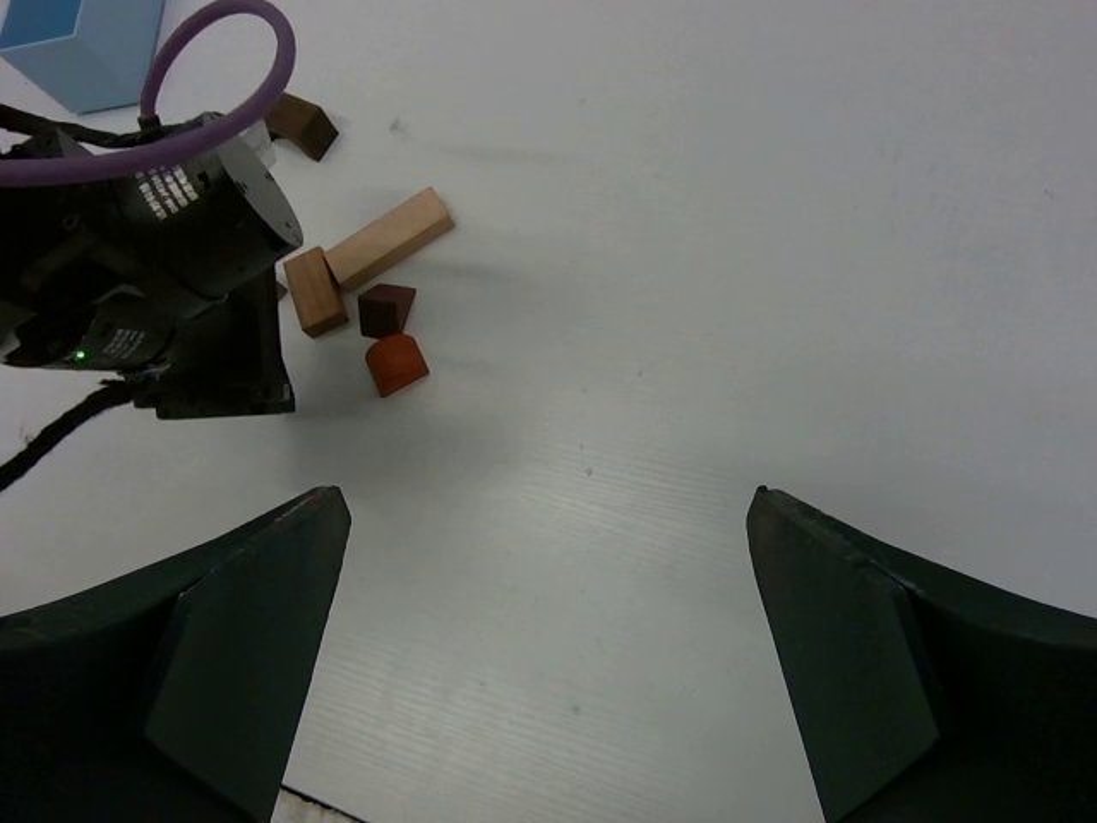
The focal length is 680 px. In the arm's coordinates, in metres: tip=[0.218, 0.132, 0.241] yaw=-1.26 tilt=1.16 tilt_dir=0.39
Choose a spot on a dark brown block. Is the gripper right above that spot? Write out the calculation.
Dark brown block: at (383, 304)
Going straight down, the gripper lands at: (629, 574)
Gap right in the image ≈ -0.151 m
Gap up in the image ≈ 0.171 m
Image right, in the arm's axes = (cos(yaw), sin(yaw)) = (cos(-1.26), sin(-1.26)) = (0.306, -0.952)
Image up, in the arm's axes = (-sin(yaw), cos(yaw)) = (0.952, 0.306)
Move = gap right × image right + gap up × image up = -0.151 × (0.306, -0.952) + 0.171 × (0.952, 0.306) = (0.117, 0.196) m
Target = tip + move = (0.218, 0.132) + (0.117, 0.196) = (0.335, 0.328) m
Distance to move = √(0.117² + 0.196²) = 0.228 m
Lined up (within 0.02 m)? 0.228 ≥ 0.02, so no
